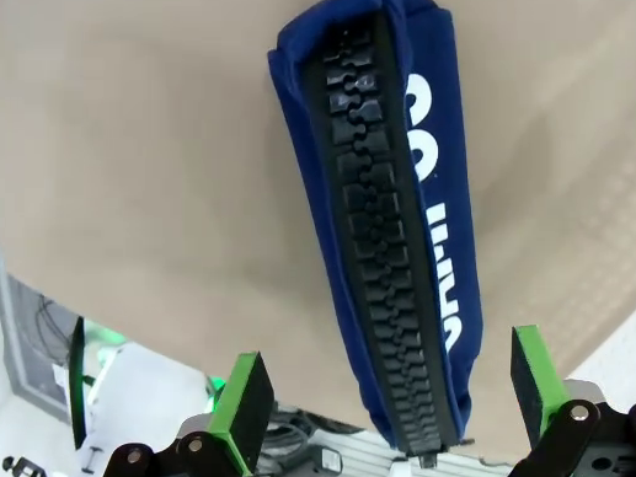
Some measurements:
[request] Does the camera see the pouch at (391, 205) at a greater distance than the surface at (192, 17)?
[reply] no
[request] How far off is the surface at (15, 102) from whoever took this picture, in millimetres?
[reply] 216 millimetres
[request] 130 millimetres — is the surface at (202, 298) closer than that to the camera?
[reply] no
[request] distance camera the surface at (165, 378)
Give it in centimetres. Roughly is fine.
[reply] 50 centimetres
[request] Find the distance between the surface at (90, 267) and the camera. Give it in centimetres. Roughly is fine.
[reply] 28 centimetres
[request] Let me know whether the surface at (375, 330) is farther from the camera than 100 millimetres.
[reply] yes
